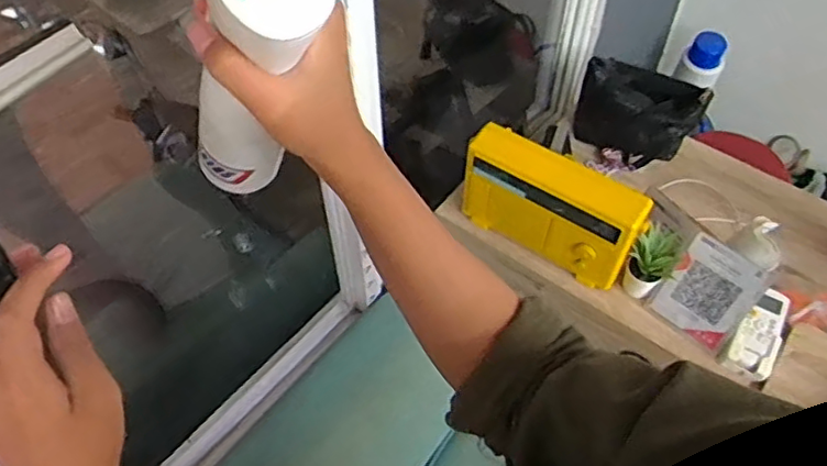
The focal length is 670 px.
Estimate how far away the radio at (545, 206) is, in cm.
102.1
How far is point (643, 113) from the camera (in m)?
1.321
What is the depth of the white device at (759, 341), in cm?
98.3
